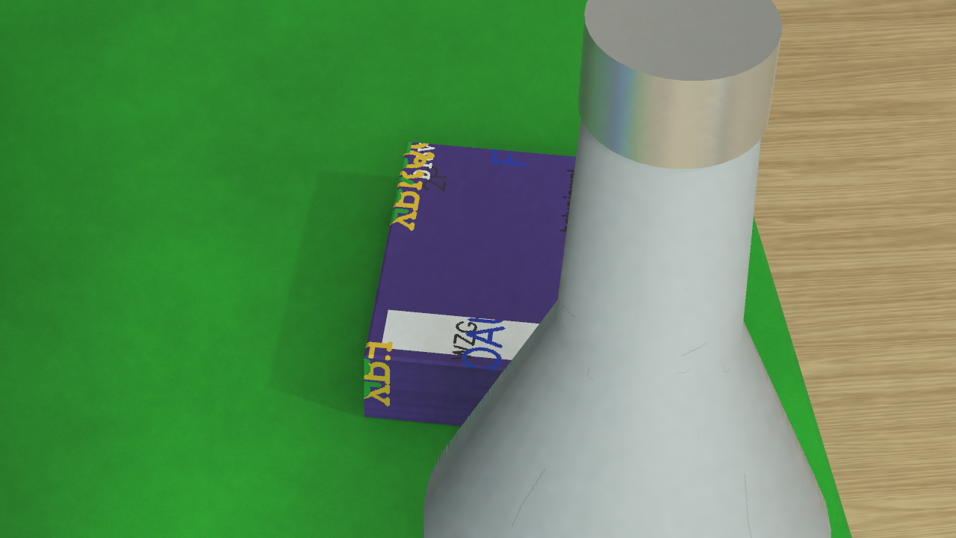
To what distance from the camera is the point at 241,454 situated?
2.225 feet

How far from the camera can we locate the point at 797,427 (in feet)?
2.27

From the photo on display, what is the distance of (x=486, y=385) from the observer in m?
0.68

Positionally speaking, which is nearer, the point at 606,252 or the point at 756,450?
the point at 606,252

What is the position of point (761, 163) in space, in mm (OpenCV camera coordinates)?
(263, -98, 2091)

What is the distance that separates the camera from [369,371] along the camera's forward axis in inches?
26.63

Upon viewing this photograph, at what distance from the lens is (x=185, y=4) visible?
2.764ft

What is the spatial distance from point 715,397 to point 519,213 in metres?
0.35

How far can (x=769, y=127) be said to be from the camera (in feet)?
6.99

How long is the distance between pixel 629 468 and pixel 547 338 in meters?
0.03

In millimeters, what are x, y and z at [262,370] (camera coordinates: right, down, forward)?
(-67, 32, 704)

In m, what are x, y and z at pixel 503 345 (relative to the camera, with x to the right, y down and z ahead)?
(0.008, 0.023, 0.677)

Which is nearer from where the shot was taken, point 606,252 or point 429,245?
point 606,252

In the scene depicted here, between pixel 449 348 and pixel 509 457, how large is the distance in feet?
0.93

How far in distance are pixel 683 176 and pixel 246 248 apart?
1.362ft

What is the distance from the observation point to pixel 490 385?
0.68m

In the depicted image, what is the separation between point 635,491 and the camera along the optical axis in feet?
1.25

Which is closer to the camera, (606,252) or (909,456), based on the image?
(606,252)

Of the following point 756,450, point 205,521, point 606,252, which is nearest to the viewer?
point 606,252

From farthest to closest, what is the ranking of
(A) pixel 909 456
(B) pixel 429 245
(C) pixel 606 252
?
(A) pixel 909 456
(B) pixel 429 245
(C) pixel 606 252

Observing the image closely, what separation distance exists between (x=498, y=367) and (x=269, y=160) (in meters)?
0.15

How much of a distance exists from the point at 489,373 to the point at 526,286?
37 millimetres

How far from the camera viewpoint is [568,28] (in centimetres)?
83.9
